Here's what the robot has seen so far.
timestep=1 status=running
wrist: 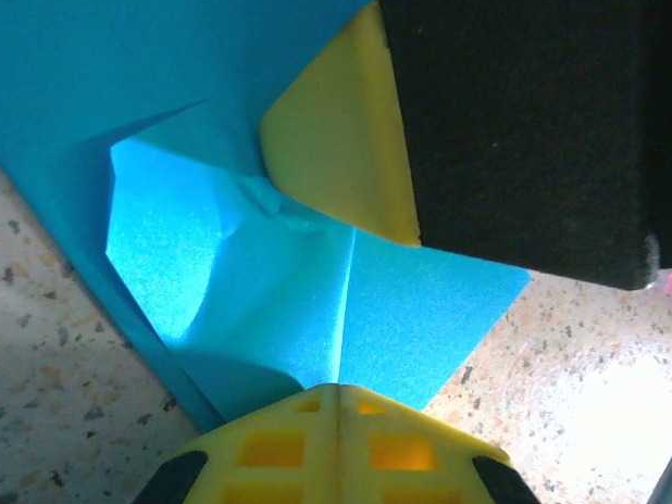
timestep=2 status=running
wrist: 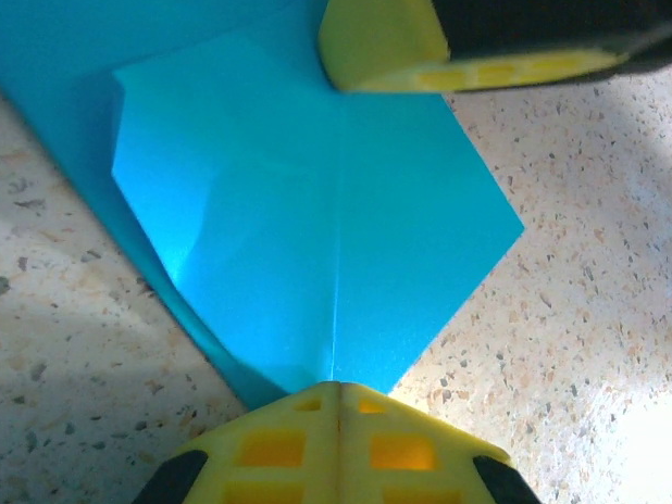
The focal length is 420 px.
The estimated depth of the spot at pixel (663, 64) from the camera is 9.4 cm.
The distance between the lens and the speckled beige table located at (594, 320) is 14.6 cm.
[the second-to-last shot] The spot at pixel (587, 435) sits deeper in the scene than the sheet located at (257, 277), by 5.5 cm.
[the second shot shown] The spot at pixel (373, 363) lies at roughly 10.1 cm from the camera.
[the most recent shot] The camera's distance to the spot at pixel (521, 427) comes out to 12.2 cm.
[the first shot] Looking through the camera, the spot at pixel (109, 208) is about 7.5 cm away.
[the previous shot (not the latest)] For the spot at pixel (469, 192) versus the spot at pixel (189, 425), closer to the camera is the spot at pixel (469, 192).
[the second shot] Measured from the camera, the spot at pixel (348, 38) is 9.7 cm away.
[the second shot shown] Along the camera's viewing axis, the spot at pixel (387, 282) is 10.7 cm out.
